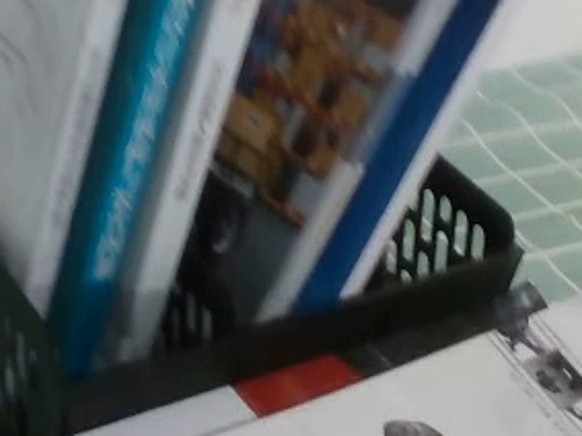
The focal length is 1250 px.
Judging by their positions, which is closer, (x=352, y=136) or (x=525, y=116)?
(x=352, y=136)

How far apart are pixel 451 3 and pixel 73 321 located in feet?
0.657

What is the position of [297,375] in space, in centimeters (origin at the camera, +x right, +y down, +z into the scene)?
(0.3, 6.8, 53.9)

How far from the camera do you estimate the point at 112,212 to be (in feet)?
1.616

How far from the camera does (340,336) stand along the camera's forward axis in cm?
55.5

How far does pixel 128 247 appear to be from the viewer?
511mm

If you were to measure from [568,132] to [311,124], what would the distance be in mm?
450

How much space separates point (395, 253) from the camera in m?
0.685

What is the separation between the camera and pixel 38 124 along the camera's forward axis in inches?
19.03

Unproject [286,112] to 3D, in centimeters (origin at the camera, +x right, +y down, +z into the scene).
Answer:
(-0.2, -4.5, 53.3)

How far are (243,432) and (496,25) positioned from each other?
188 millimetres

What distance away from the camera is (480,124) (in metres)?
0.913

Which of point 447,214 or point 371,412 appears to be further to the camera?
point 447,214

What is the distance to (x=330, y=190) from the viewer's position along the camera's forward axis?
52.7cm

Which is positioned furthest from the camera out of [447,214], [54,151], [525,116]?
[525,116]

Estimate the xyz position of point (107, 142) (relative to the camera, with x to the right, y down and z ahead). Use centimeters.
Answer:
(-7.0, -2.9, 47.9)

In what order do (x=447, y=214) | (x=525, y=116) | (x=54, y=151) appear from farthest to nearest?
(x=525, y=116), (x=447, y=214), (x=54, y=151)

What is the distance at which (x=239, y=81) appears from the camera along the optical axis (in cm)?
54.7

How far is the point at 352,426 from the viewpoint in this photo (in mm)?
499

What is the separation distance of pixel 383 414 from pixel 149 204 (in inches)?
5.02

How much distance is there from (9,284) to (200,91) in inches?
4.32

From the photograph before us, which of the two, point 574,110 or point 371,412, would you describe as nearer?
point 371,412
